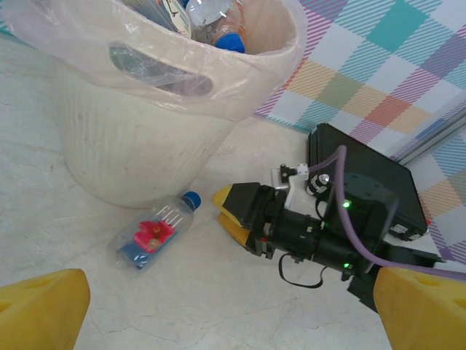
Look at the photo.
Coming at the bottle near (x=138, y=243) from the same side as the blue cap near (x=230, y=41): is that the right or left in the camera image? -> right
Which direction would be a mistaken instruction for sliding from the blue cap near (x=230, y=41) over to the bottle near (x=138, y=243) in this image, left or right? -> right
